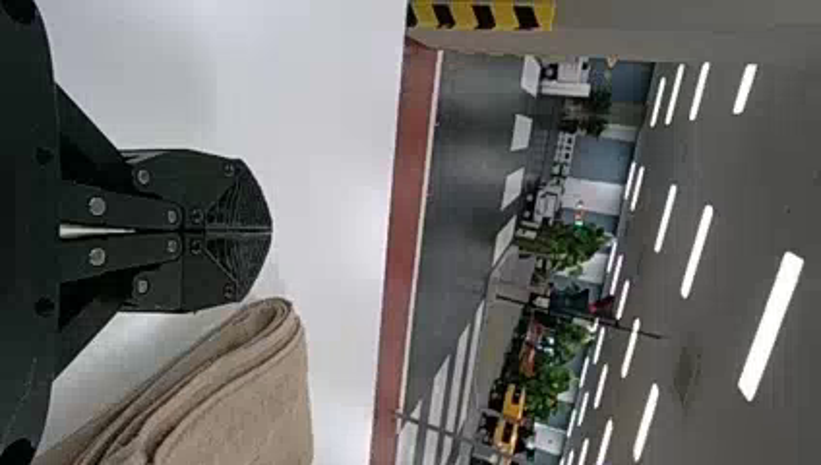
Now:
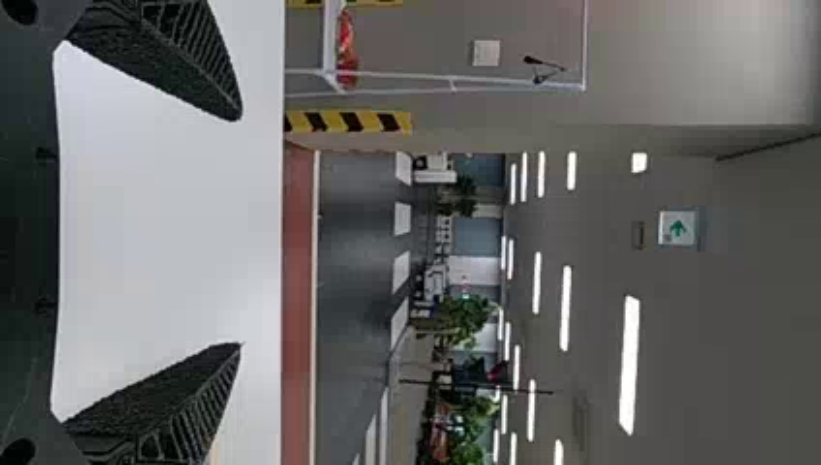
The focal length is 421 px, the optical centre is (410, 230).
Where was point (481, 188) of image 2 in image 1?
[616, 105]
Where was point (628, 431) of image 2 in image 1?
[748, 396]
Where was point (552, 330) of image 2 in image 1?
[674, 273]
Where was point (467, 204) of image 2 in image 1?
[596, 122]
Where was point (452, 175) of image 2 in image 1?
[584, 88]
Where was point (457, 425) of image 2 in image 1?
[548, 346]
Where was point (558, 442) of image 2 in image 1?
[654, 386]
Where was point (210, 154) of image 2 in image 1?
[310, 34]
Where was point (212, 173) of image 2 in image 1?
[312, 61]
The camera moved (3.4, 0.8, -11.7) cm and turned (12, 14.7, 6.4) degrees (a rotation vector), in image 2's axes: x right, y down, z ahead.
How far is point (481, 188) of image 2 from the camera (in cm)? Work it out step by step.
Same point in image 1: (616, 105)
Lens distortion: small
With the camera's turn undone = (616, 105) rotated by (-12, -14.7, -6.4) degrees = (481, 189)
Disparity in y = 189 - 188 = 1 px, too small to triangulate
Depth by eye: about 1246.6 cm
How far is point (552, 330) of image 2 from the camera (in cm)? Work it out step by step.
Same point in image 1: (674, 273)
Lens distortion: small
With the camera's turn undone = (674, 273) rotated by (-12, -14.7, -6.4) degrees = (555, 333)
Disparity in x = 555 - 552 = 3 px, too small to triangulate
Depth by eye: about 718.8 cm
